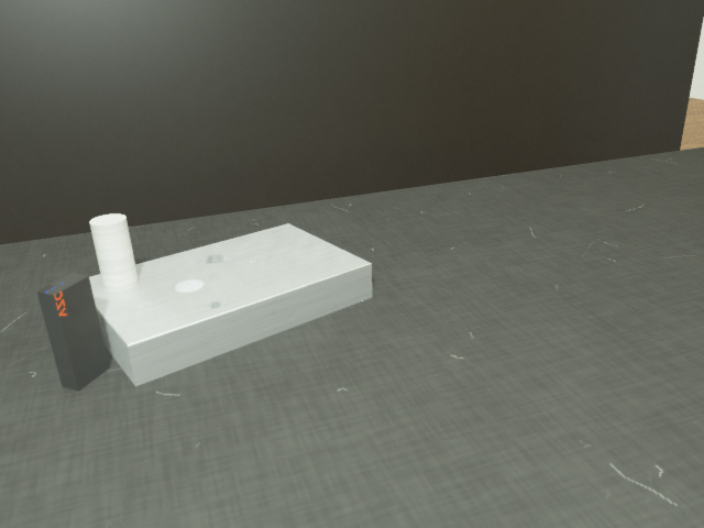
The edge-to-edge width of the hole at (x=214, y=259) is 1.4 cm.
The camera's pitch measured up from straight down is 66°.
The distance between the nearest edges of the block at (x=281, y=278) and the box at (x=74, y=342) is 0.5 cm.
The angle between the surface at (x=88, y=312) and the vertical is 0°.
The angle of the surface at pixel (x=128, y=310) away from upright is 90°.
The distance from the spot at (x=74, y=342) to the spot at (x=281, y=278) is 11.2 cm.
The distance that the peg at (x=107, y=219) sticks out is 3.9 cm.
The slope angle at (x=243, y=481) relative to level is 0°.
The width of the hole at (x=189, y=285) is 1.6 cm.
